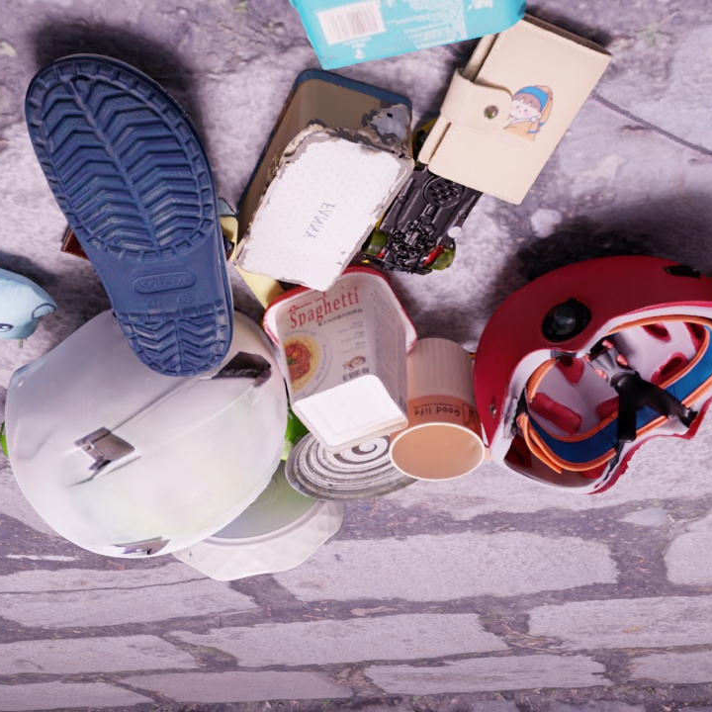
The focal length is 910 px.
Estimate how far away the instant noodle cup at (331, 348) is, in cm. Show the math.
Edge pixels: (300, 287), (357, 445)
Actual size ≈ 14.3 cm
Size in pixels = sqrt((357 - 300)^2 + (445 - 287)^2) = 168 px
Depth = focal length * actual size / size in pixels = 910 * 14.3 / 168 = 77.5 cm
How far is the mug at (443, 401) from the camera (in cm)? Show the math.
Edge pixels: (438, 337), (437, 480)
Actual size ≈ 13.0 cm
Size in pixels = sqrt((438 - 437)^2 + (480 - 337)^2) = 143 px
Depth = focal length * actual size / size in pixels = 910 * 13.0 / 143 = 82.7 cm
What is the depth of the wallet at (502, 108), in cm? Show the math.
Edge pixels: (555, 25), (455, 182)
Actual size ≈ 12.0 cm
Size in pixels = sqrt((555 - 455)^2 + (182 - 25)^2) = 186 px
Depth = focal length * actual size / size in pixels = 910 * 12.0 / 186 = 58.7 cm
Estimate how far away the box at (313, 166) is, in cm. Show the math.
Edge pixels: (372, 85), (280, 283)
Actual size ≈ 15.8 cm
Size in pixels = sqrt((372 - 280)^2 + (283 - 85)^2) = 218 px
Depth = focal length * actual size / size in pixels = 910 * 15.8 / 218 = 66.0 cm
